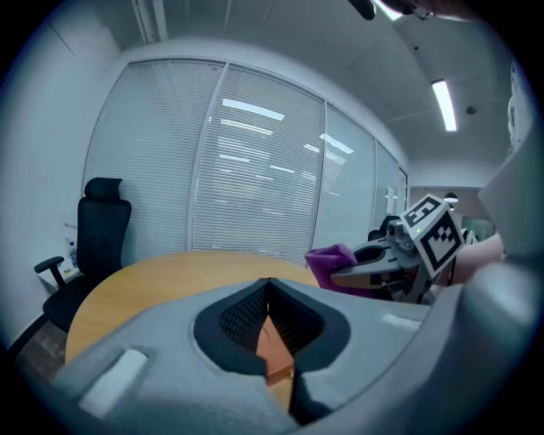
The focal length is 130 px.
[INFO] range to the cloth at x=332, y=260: 16.4 cm
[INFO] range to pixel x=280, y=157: 104.9 cm
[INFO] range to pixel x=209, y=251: 80.0 cm
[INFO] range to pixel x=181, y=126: 75.1 cm
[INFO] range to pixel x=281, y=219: 111.2 cm
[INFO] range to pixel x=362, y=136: 142.1 cm
